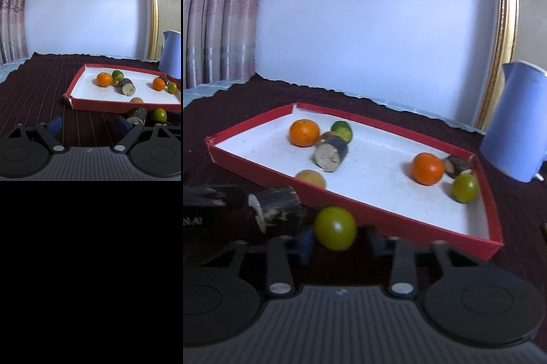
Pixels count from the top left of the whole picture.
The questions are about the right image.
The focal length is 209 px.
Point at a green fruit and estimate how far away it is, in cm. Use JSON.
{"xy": [336, 228], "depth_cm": 12.5}
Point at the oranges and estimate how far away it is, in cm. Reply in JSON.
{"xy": [304, 132], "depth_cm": 26.6}
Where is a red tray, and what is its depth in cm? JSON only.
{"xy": [404, 224], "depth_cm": 14.4}
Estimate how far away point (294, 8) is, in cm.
76.9
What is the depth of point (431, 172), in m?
0.220
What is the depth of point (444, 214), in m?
0.198
